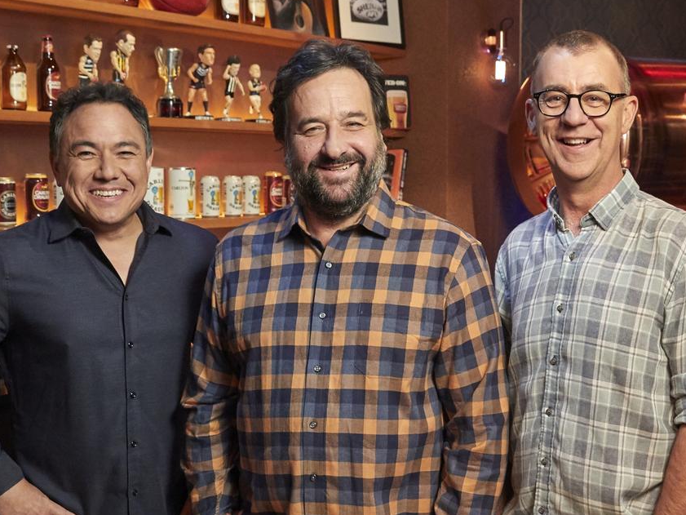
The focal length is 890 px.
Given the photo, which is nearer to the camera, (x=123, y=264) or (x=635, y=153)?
(x=123, y=264)

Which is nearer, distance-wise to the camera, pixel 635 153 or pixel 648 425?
pixel 648 425

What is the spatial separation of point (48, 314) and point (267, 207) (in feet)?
7.45

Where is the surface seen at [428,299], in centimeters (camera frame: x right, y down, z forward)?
(15, 7, 155)

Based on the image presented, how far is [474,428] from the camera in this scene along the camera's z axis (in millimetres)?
1544

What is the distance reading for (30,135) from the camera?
3.43 m

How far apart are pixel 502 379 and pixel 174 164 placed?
2667 millimetres

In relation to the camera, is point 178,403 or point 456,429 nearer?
point 456,429

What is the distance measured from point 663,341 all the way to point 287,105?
81 centimetres

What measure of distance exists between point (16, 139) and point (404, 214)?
2235 mm

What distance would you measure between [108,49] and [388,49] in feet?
4.90

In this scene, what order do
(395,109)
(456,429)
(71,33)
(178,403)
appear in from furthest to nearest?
(395,109) > (71,33) > (178,403) > (456,429)

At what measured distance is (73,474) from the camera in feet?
5.93

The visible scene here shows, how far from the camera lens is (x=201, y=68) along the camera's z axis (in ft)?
12.3

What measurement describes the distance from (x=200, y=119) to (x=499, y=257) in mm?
2066

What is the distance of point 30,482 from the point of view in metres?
1.84

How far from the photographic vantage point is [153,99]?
381 cm

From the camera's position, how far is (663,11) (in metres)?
5.64

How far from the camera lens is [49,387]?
5.94 feet

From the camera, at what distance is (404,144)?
4.76 meters

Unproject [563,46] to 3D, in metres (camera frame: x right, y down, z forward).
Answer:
(0.43, -0.41, 1.72)

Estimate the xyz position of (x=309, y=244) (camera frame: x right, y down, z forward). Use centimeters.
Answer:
(-6, -2, 166)

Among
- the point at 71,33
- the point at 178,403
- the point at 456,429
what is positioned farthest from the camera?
the point at 71,33
